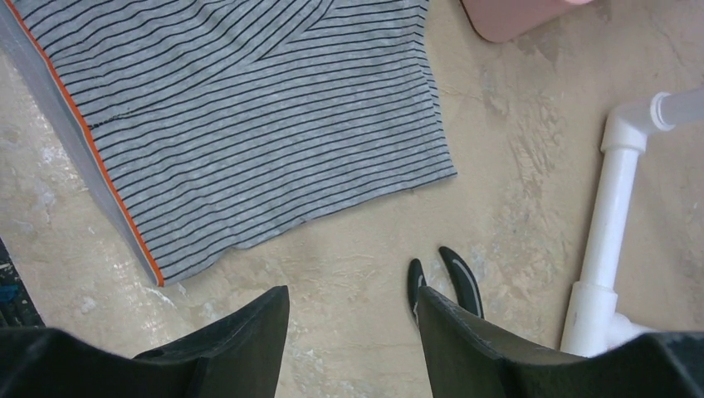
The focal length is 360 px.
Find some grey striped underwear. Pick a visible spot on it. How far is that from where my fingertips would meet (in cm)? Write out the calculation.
Where the fingertips would meet: pixel (352, 292), depth ≈ 14.6 cm
Grey striped underwear: pixel (255, 107), depth ≈ 25.0 cm
Ahead = object depth − fingertip depth = 25.0 − 14.6 = 10.4 cm
Right of the fingertips ≈ -6.9 cm
Down from the fingertips ≈ -10.3 cm
Straight-line distance = √(ahead² + right² + down²) = √(10.4² + (-6.9)² + (-10.3)²) = 16.2 cm
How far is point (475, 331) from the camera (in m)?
0.09
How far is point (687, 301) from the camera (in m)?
0.38
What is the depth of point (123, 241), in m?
0.23
